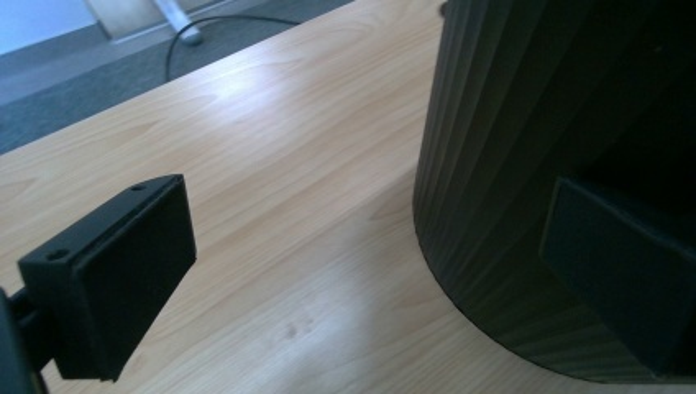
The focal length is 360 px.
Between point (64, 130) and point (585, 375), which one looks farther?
point (64, 130)

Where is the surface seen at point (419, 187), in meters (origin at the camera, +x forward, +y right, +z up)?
(0.213, 0.043, 0.005)

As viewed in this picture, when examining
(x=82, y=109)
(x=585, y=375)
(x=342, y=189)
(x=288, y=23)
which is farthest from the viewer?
(x=288, y=23)

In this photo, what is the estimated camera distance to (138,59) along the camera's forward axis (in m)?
1.301

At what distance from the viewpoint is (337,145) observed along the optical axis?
273 mm

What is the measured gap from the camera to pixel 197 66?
4.214 ft

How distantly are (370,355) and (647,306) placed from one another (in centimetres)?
15.3

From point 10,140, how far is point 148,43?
0.562 meters

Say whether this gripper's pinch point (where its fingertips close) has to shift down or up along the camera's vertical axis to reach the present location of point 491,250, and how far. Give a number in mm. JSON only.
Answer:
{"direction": "down", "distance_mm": 28}

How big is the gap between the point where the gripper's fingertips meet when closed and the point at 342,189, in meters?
0.144

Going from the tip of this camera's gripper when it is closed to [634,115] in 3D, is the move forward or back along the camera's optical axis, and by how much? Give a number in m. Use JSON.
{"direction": "back", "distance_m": 0.031}

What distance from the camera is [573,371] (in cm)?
17.9

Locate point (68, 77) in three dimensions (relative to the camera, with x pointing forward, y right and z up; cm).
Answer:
(125.1, -99.1, 42.2)

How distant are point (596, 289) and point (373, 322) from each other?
0.476 ft

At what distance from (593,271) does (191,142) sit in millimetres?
271

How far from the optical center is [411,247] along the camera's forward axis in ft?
0.748

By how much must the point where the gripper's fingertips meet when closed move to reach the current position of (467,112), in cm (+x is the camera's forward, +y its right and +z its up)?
(1.7, 3.7, 2.5)

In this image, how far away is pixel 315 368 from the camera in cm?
19.1

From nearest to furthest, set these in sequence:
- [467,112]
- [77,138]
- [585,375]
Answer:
1. [467,112]
2. [585,375]
3. [77,138]

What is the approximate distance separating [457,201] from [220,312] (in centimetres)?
14.7

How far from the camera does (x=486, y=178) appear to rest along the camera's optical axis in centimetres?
12.8

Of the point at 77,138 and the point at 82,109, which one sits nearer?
the point at 77,138

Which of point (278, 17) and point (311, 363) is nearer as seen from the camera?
point (311, 363)

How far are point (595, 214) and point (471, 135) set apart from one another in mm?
59

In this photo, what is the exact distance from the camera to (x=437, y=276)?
213mm

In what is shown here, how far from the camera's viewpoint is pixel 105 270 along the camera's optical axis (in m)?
0.060

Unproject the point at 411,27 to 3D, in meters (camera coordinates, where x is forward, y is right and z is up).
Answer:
(0.353, 0.063, 0.169)
